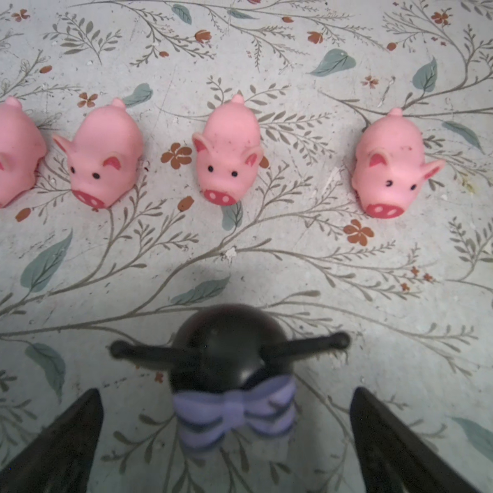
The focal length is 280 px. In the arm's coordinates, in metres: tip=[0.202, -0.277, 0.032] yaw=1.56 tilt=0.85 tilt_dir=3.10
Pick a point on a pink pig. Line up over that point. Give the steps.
Pink pig: at (393, 170)
Going straight down, the gripper lands at: (223, 406)
Offset right in the image ≈ 0.078 m
Offset up in the image ≈ 0.088 m
Image right, in the arm's axes = (cos(yaw), sin(yaw)) = (cos(1.56), sin(1.56)) = (0.011, 1.000)
Image up, in the arm's axes = (-sin(yaw), cos(yaw)) = (-1.000, 0.011)
Move = offset right * image right + offset up * image up = 0.078 * (0.011, 1.000) + 0.088 * (-1.000, 0.011) = (-0.087, 0.079) m
Goal = tip + move = (0.202, -0.277) + (-0.087, 0.079) = (0.115, -0.198) m
Length of the move = sqrt((-0.087)^2 + 0.079^2) = 0.118 m
Already lined up (within 0.02 m)? 0.118 >= 0.02, so no
